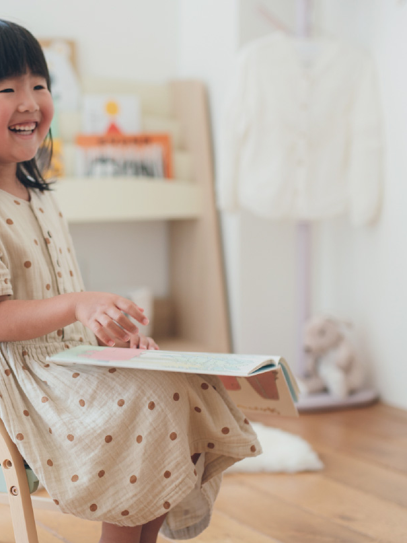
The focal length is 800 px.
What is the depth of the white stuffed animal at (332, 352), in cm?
249.6
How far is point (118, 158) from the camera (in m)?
2.662
